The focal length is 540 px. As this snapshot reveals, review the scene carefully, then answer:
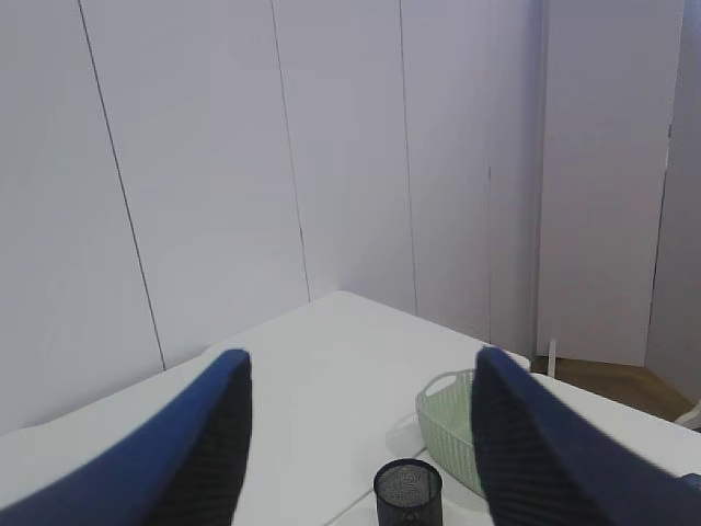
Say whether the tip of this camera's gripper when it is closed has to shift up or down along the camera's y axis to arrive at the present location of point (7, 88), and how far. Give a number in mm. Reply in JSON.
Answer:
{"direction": "up", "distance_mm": 290}

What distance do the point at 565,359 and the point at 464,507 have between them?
1631 mm

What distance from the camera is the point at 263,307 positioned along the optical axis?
1331 millimetres

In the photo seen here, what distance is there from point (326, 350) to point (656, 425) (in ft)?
2.051

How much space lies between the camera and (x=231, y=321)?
1.282 metres

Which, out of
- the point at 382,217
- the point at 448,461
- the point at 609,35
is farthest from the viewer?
the point at 609,35

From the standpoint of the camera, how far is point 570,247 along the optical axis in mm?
2013

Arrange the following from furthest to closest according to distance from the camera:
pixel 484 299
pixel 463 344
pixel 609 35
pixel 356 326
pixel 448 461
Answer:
pixel 484 299
pixel 609 35
pixel 356 326
pixel 463 344
pixel 448 461

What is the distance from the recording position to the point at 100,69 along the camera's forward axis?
98.5 centimetres

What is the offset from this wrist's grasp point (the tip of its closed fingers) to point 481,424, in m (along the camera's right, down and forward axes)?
(0.024, 0.005, -0.010)

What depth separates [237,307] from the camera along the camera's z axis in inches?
50.48

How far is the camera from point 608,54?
174.3cm

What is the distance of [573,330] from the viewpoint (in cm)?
212.3

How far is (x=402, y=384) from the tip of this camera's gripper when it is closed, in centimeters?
94.4

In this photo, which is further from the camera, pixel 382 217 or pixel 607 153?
pixel 607 153

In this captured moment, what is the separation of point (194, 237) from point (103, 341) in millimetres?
276

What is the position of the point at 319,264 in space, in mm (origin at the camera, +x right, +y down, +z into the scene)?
(-85, 53, 1418)

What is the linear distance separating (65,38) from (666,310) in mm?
1960

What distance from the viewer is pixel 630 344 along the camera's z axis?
2.029 metres

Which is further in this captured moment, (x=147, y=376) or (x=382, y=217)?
(x=382, y=217)

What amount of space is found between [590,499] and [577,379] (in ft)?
7.611

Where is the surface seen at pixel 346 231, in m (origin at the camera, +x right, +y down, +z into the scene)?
(-0.013, -0.035, 1.458)

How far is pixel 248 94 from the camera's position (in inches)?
46.61

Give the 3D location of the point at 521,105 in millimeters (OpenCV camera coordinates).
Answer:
(584, -476, 1859)

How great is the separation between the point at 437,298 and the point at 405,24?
2.788 ft

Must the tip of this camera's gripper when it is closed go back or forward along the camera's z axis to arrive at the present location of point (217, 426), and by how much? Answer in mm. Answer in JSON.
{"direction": "back", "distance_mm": 26}

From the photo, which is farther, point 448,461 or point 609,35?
point 609,35
